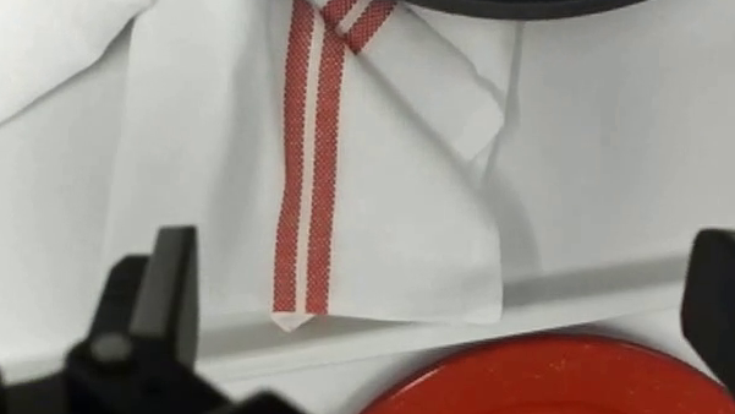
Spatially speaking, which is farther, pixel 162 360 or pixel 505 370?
pixel 505 370

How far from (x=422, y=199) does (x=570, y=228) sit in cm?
9.4

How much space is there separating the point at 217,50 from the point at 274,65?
0.024m

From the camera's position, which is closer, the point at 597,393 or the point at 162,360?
the point at 162,360

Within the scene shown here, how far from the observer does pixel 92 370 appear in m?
0.109

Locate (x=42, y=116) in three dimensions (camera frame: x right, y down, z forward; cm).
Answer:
(-14.0, -3.9, 37.4)

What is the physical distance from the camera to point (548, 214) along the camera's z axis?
422mm

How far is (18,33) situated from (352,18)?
13.8 cm

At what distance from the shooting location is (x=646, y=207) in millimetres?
429

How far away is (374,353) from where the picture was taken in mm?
400

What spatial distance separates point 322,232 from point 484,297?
70mm

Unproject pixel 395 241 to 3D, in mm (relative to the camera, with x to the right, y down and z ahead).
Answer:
(11, 14, 365)

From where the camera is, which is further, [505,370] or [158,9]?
[505,370]

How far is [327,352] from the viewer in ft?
1.304

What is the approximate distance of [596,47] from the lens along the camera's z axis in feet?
1.339

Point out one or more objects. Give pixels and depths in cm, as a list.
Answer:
- red plate (549, 381): 41.9 cm
- striped white towel (317, 169): 36.1 cm

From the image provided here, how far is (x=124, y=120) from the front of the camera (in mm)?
363

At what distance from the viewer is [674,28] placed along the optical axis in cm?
41.3
